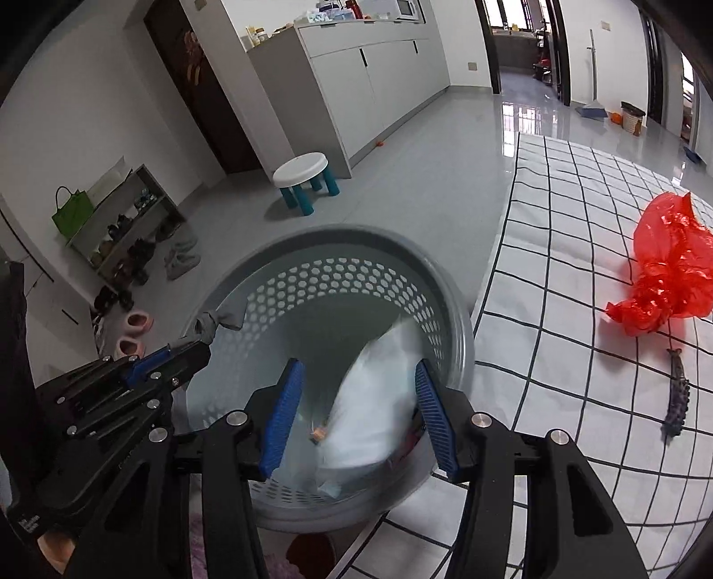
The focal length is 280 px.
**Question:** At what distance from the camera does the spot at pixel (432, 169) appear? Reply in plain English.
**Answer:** Its depth is about 118.0 centimeters.

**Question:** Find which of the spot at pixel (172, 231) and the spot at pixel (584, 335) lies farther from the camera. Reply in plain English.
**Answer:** The spot at pixel (172, 231) is further.

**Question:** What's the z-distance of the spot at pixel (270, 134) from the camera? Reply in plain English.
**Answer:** I'd say 125.7 centimeters.

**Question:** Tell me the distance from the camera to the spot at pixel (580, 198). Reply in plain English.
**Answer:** Maybe 22.5 centimeters.

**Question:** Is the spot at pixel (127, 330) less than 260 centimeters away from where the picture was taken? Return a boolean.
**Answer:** true

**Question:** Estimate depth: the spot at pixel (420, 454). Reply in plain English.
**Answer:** 12.6 centimeters, roughly.

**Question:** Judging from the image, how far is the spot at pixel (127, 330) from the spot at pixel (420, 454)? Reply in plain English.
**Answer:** Around 152.3 centimeters, point to point.

